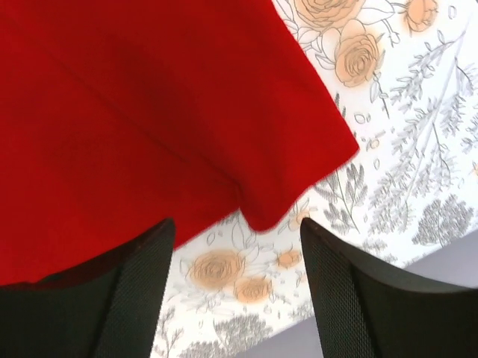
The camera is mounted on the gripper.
Prompt: In the left-right direction, how far is the red t-shirt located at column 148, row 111 from the fingers, in metres? Digits only. Use signs: + is right.
Response: -0.042

Prompt: how far in front of the tool tip is the red t-shirt, along the approach
I need it in metres. Digits only.
Response: 0.034

